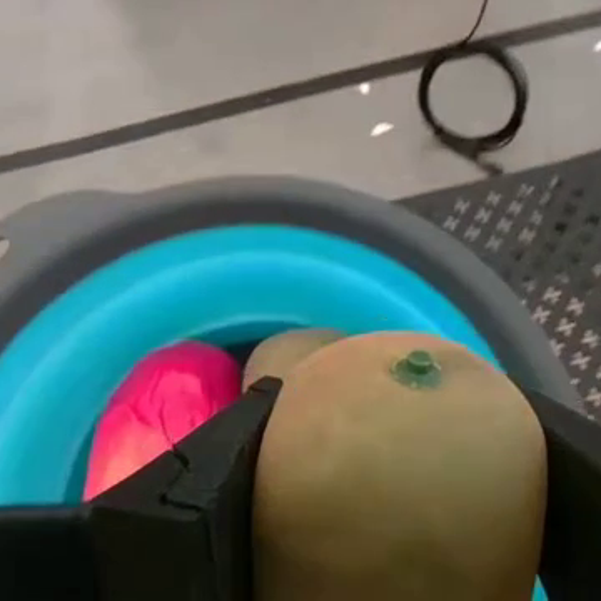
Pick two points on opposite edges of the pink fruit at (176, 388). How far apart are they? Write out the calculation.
Physical size ≈ 5.6 cm
Edges: (91, 455), (224, 352)
Size in the image = √((224 - 91)² + (455 - 352)²) = 168 px
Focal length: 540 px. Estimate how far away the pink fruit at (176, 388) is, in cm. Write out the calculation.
Depth = focal length · physical size / size in the image = 540 · 5.6 / 168 = 18.0 cm
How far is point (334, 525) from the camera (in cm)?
7.0
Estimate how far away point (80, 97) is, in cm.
165.1
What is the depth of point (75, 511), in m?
0.041
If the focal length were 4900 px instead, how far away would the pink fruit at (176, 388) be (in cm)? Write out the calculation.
Depth = focal length · physical size / size in the image = 4900 · 5.6 / 168 = 163.3 cm
